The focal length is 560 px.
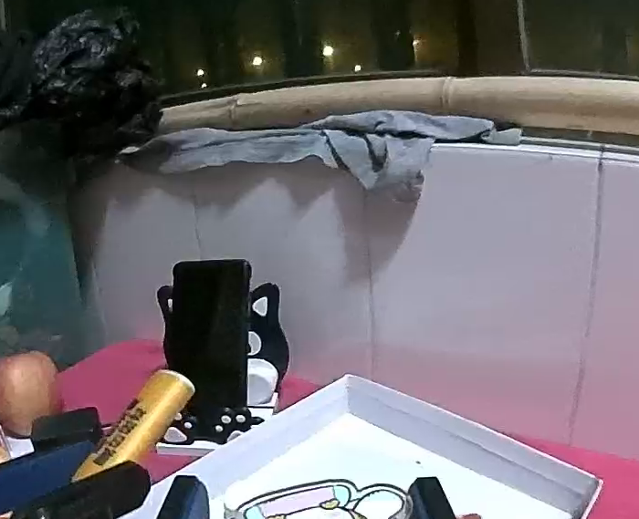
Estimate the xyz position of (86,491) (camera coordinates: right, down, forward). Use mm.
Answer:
(-76, 74, 160)

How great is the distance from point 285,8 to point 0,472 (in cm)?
58.8

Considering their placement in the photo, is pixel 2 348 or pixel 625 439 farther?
pixel 2 348

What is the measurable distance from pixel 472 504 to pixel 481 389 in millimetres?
117

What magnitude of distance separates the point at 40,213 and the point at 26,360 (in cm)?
18.1

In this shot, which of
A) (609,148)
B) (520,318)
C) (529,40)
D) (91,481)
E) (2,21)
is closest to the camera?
(91,481)

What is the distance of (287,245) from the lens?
53.3 cm

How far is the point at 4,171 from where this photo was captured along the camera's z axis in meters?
0.53

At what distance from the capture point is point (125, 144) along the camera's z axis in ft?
1.92

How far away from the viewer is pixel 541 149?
403mm

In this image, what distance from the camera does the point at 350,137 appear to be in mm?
471

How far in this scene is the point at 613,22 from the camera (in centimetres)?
47.6

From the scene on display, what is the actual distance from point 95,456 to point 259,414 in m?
0.33

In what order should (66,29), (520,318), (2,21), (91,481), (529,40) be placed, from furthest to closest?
(2,21)
(66,29)
(529,40)
(520,318)
(91,481)

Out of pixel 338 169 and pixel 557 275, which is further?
pixel 338 169

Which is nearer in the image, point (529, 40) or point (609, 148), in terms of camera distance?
point (609, 148)

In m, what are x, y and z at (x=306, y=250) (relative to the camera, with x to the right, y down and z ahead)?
(-0.012, -0.009, 0.523)

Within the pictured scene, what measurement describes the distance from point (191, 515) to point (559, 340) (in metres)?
0.39

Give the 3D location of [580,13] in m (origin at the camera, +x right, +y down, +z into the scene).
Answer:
(0.256, -0.253, 0.479)

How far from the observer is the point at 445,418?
433 millimetres

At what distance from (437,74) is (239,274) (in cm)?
27.9

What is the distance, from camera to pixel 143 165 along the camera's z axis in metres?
0.59

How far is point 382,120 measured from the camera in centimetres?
45.5
